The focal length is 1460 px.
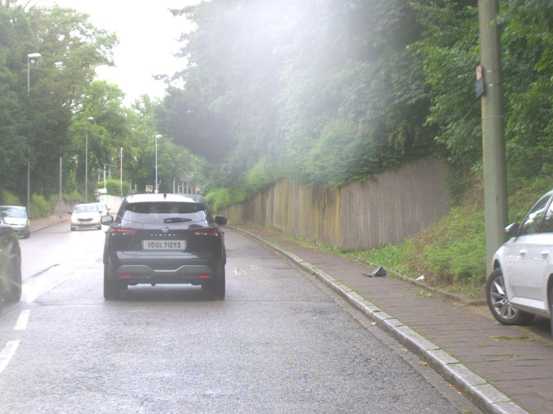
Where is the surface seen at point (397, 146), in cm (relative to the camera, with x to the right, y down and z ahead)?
(315, -157, 3821)

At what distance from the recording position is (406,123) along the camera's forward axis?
37699 mm

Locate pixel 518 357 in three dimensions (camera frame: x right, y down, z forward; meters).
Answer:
(2.15, 1.33, 13.04)

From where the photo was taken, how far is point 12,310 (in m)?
19.2

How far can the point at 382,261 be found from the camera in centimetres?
3073

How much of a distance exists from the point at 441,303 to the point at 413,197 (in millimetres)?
18500

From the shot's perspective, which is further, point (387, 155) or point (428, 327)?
point (387, 155)

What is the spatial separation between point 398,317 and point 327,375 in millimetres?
5022

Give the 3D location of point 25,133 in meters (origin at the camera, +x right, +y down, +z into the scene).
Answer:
(-11.98, -3.50, 69.27)

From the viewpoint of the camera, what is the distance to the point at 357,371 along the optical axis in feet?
42.3

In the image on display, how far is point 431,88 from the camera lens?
1276 inches

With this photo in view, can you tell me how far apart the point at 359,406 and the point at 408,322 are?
20.6 feet

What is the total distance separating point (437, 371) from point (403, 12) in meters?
20.7

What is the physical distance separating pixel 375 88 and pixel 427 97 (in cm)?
184

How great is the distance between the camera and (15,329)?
56.0 ft

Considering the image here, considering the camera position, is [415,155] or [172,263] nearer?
[172,263]

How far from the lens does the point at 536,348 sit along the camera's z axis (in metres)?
13.9

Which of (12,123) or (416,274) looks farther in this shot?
(12,123)

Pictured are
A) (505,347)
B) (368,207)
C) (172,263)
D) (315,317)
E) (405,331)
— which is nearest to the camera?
(505,347)

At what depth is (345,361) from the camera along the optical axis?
13.8 m

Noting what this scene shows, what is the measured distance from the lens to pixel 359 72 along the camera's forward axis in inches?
1552

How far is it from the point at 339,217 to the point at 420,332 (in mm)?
26545

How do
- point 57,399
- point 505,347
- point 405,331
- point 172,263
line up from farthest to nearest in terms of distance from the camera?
point 172,263
point 405,331
point 505,347
point 57,399
